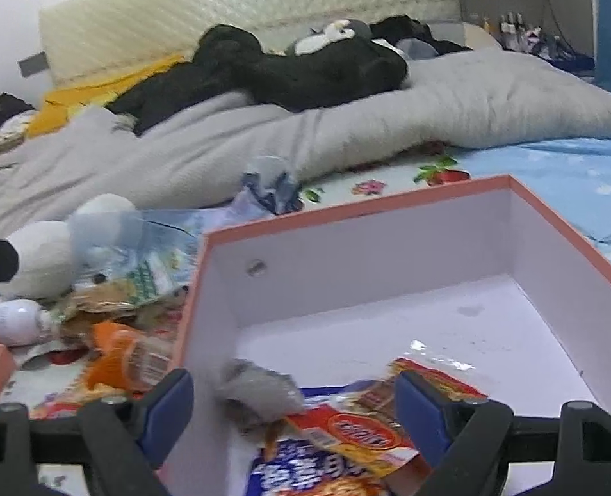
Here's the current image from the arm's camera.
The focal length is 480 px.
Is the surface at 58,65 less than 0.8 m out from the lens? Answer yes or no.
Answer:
No.
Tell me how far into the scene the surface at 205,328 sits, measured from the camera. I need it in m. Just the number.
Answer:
0.367
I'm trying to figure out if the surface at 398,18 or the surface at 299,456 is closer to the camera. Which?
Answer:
surface at 299,456
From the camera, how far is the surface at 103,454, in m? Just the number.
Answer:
0.069
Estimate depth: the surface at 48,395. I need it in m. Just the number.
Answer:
0.449
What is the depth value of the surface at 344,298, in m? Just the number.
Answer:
0.490
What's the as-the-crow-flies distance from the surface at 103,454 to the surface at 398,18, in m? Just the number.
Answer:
1.783
